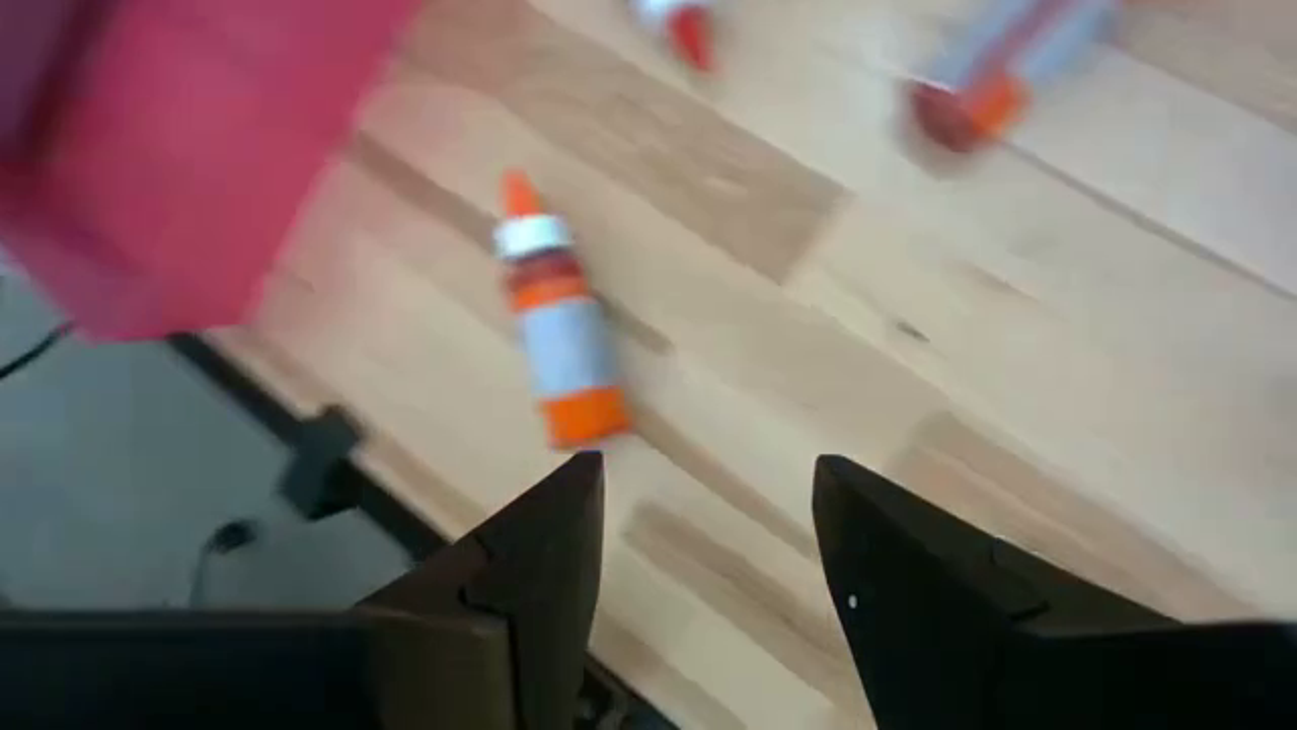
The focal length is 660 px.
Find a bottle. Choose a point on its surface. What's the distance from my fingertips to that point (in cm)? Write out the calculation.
Where the fingertips would meet: at (713, 480), depth ≈ 10.9 cm
Bottle: at (552, 297), depth ≈ 26.5 cm
Forward = object depth − fingertip depth = 26.5 − 10.9 = 15.6 cm
Right of the fingertips ≈ -5.0 cm
Down from the fingertips ≈ -4.7 cm
Distance = √(forward² + right² + down²) = √(15.6² + (-5.0)² + (-4.7)²) = 17.0 cm
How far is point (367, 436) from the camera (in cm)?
33.2
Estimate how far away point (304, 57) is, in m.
0.280
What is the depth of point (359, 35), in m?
0.297
